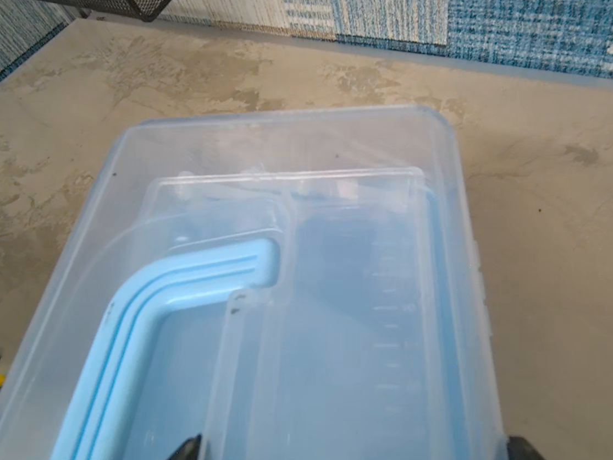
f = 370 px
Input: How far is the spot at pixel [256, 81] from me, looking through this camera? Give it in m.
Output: 0.418
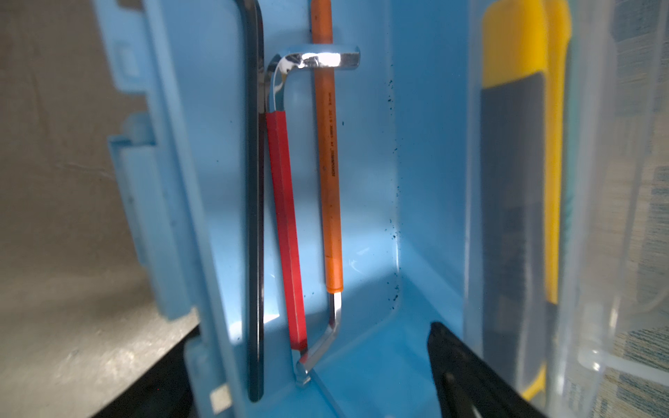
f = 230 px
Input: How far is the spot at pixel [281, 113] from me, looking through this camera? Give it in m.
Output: 0.110
